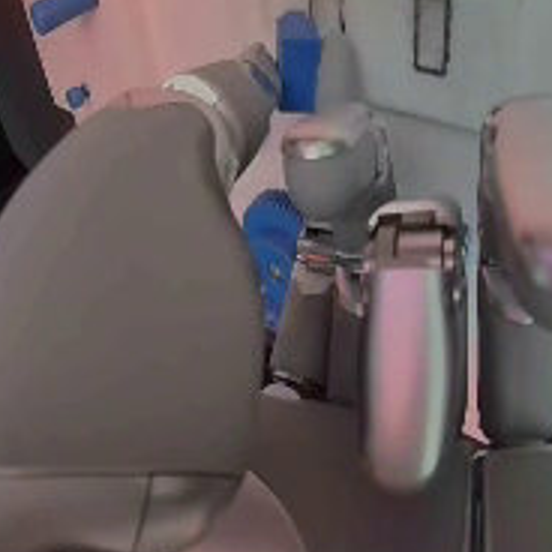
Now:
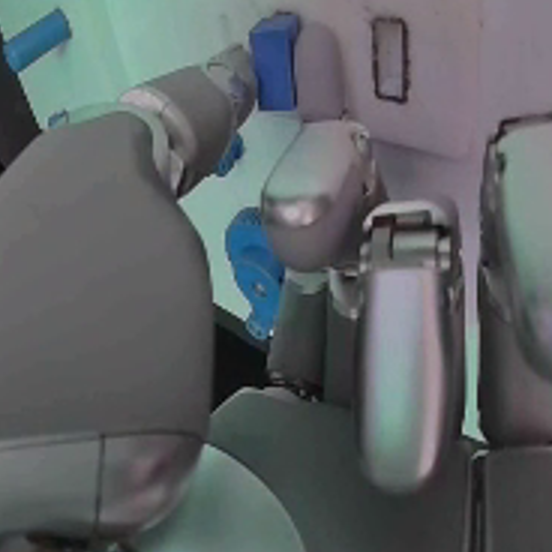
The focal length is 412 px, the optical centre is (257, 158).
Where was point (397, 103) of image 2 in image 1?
[435, 76]
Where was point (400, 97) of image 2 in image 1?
[439, 70]
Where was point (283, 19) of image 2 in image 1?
out of view
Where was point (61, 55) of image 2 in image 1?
[85, 24]
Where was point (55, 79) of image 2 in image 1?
[77, 50]
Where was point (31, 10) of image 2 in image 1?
out of view
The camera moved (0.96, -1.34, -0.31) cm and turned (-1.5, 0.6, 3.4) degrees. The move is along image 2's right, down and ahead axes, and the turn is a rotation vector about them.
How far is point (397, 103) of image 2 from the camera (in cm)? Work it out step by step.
In image 1: (435, 76)
Lens distortion: too large to triangulate
Estimated depth ≈ 12.5 cm
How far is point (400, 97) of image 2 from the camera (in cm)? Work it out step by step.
In image 1: (439, 70)
Lens distortion: too large to triangulate
Estimated depth ≈ 12.3 cm
